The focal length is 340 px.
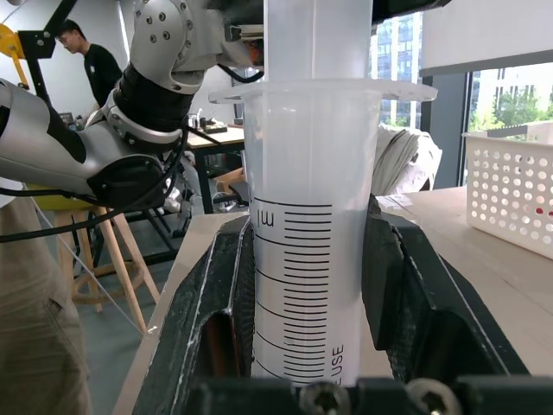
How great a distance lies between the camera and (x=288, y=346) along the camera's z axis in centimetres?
9.2

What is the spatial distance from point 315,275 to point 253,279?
1.6 cm

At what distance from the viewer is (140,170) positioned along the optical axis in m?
0.302

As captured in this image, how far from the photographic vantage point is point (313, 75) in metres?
0.077

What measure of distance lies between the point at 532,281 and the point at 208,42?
356mm

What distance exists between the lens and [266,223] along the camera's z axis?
8.4 centimetres

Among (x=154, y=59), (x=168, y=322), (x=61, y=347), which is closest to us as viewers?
(x=168, y=322)

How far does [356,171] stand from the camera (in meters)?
0.077

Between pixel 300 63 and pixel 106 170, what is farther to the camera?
pixel 106 170

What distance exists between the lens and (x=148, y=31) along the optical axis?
0.750ft

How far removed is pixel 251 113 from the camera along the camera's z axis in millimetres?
83

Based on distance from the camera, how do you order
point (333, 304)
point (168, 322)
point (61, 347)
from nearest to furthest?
point (168, 322) → point (333, 304) → point (61, 347)

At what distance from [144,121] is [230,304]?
9.64 inches

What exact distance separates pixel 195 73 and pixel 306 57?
0.641 ft

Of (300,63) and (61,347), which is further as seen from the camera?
(61,347)

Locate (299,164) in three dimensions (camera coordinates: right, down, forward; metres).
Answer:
(0.006, -0.010, 0.077)

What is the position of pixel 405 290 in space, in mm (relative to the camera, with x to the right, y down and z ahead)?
(26, 17, 67)

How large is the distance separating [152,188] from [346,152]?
0.880 ft

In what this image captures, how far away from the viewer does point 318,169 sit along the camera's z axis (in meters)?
0.076

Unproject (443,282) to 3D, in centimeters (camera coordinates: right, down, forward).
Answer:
(3.1, 1.4, 6.2)

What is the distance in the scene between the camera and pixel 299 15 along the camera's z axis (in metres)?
0.074

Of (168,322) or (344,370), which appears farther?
(344,370)

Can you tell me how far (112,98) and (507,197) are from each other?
1.413 ft
